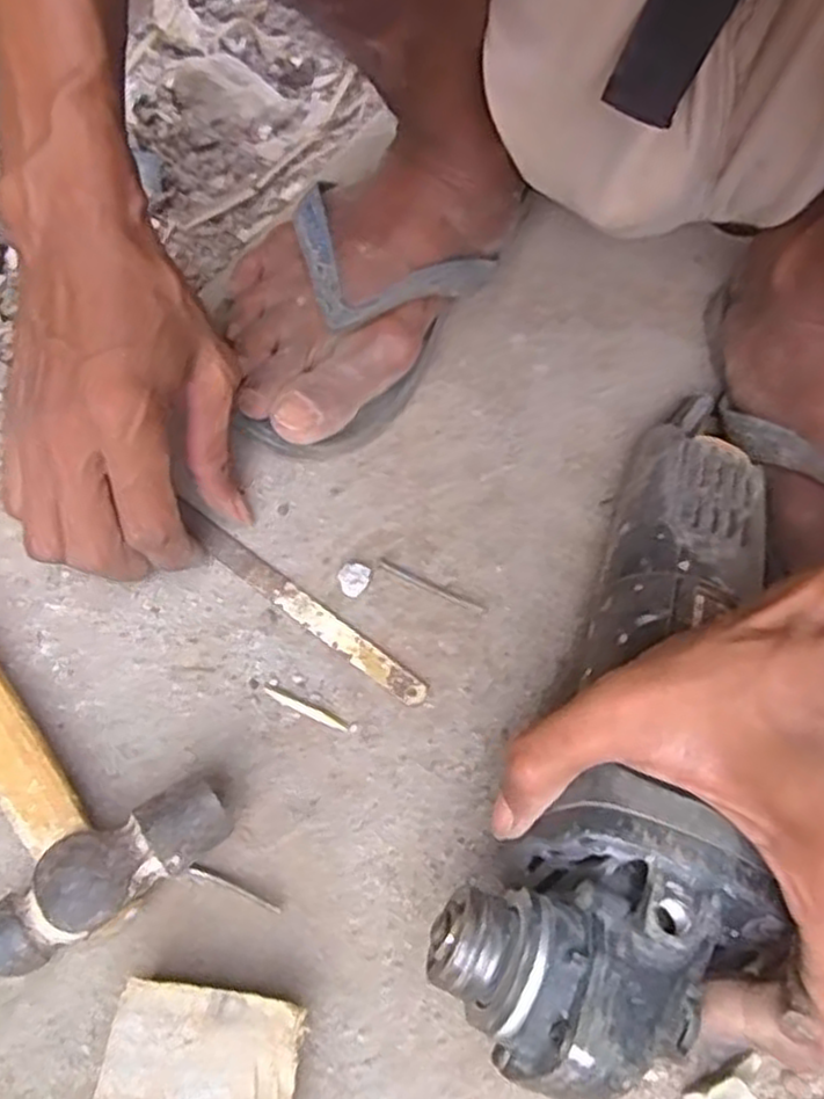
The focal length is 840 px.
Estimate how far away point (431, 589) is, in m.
0.365
